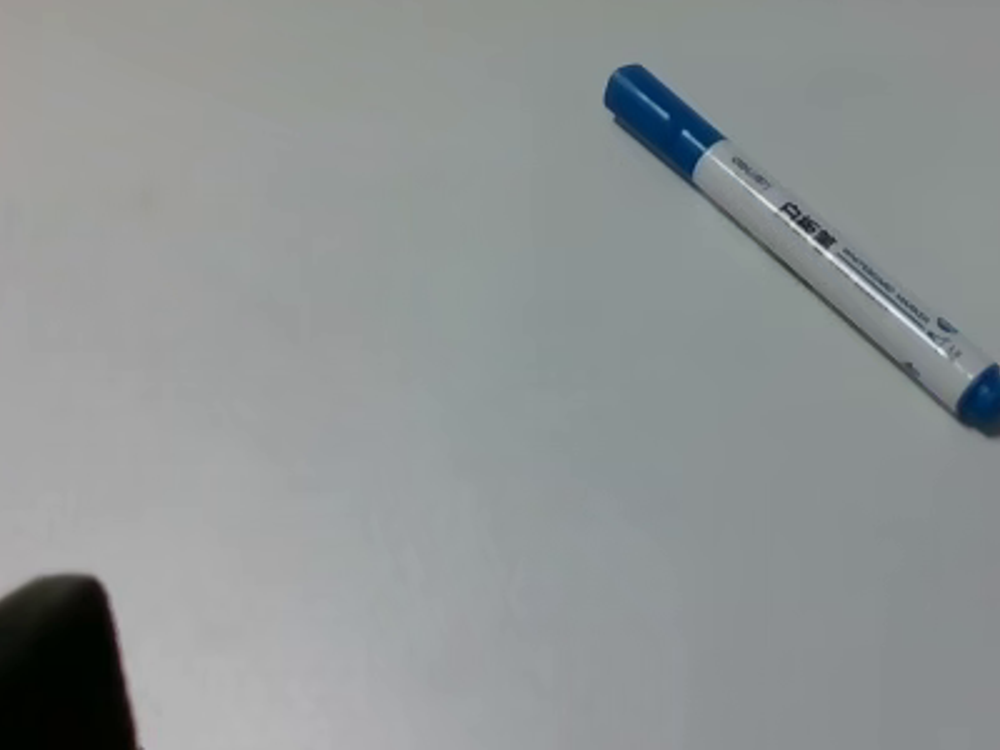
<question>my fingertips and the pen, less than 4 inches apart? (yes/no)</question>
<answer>no</answer>
